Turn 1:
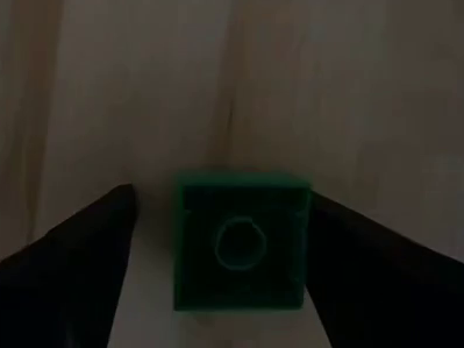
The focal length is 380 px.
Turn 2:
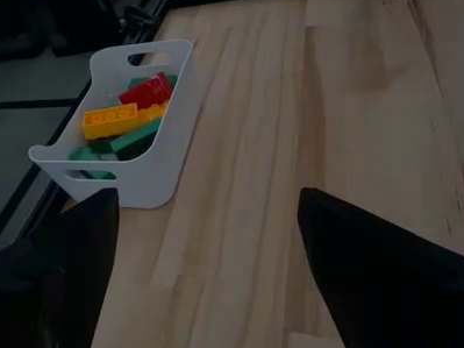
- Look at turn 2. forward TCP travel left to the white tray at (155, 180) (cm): 23.3
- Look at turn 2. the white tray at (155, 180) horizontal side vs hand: left
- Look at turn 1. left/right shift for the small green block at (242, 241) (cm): 0.4 to the right
